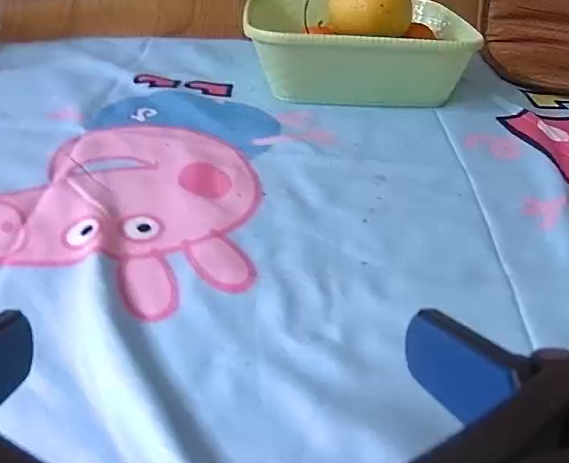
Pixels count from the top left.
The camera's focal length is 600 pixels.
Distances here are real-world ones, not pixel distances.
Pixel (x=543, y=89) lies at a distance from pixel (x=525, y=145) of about 12 centimetres.
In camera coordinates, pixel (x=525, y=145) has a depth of 37 centimetres.
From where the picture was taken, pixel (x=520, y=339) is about 24 centimetres away.
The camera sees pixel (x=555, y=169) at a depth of 34 centimetres.
